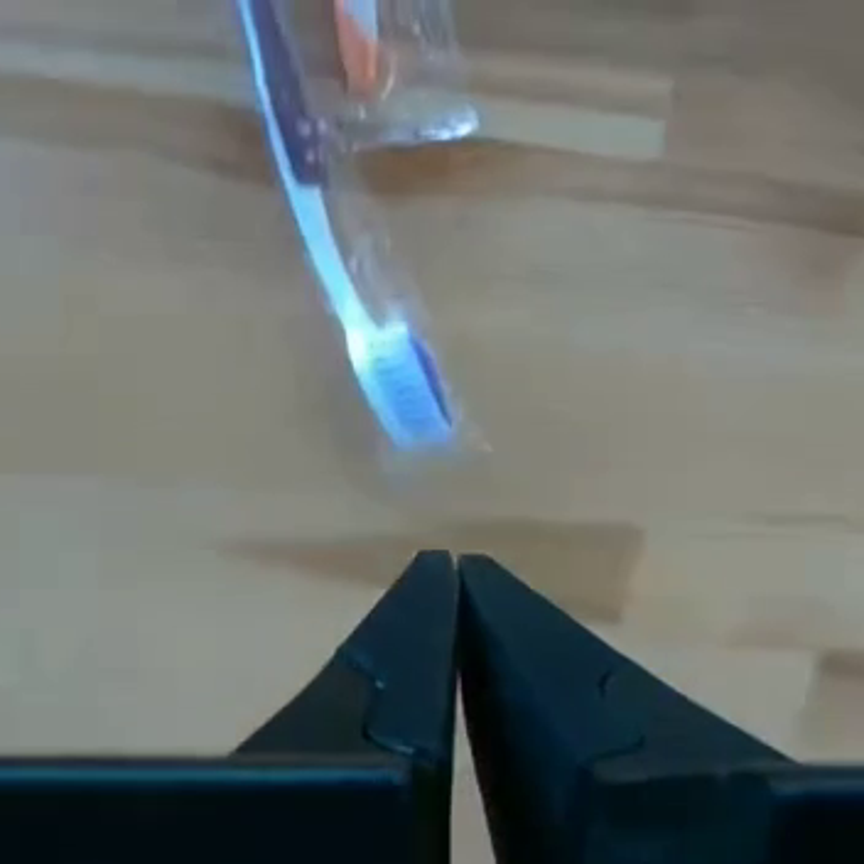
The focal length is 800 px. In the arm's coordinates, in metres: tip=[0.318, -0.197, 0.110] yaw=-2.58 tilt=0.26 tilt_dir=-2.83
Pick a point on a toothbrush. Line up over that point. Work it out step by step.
Toothbrush: at (386, 347)
Going straight down, the gripper lands at: (321, 372)
Offset right in the picture: about 0.015 m
Offset up in the picture: about 0.006 m
Picture right, in the arm's axes = (cos(yaw), sin(yaw)) = (cos(-2.58), sin(-2.58)) = (-0.846, -0.533)
Picture up, in the arm's axes = (-sin(yaw), cos(yaw)) = (0.533, -0.846)
Move = offset right * picture right + offset up * picture up = 0.015 * (-0.846, -0.533) + 0.006 * (0.533, -0.846) = (-0.009, -0.013) m
New position = tip + move = (0.318, -0.197) + (-0.009, -0.013) = (0.309, -0.210) m
Distance to move = sqrt((-0.009)^2 + (-0.013)^2) = 0.016 m
Lined up before the move (within 0.02 m)? 0.016 < 0.02, so yes
